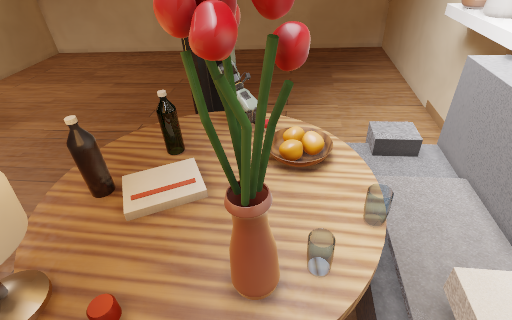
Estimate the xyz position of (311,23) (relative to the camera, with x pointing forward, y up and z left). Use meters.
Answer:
(3.890, 1.765, -0.718)

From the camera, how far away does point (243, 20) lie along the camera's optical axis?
3.977m

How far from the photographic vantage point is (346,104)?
2641 mm

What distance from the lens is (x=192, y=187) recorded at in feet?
3.385

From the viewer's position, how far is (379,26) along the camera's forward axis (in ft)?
12.489

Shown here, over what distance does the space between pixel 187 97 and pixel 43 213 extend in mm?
2097

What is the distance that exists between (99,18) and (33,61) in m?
1.082

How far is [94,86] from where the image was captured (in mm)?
3350

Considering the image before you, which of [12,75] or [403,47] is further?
[12,75]

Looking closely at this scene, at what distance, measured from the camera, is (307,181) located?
3.534ft

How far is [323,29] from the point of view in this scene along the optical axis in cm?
391.3

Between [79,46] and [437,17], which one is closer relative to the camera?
[437,17]

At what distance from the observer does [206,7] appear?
1.139 ft

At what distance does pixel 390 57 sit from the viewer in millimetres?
3526

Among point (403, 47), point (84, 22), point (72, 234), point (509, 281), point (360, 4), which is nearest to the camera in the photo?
point (509, 281)

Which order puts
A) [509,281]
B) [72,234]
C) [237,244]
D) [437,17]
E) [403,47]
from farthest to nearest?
[403,47] > [437,17] > [72,234] > [509,281] > [237,244]

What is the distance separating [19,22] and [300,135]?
459.7cm

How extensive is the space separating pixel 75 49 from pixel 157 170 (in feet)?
14.677

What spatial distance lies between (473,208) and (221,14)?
124.9 cm

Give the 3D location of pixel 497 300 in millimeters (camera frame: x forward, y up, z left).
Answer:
(677, -316, -543)

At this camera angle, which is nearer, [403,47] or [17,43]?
[403,47]

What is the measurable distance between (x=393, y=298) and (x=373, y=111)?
1870mm

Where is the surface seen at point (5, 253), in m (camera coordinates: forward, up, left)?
(0.595, -0.185, 0.495)
